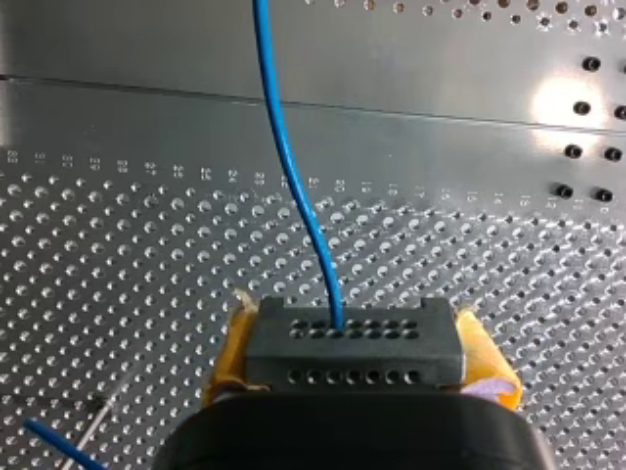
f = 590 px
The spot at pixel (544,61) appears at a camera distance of 407mm.
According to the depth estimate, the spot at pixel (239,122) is 430mm from the camera.
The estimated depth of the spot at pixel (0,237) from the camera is 464mm.
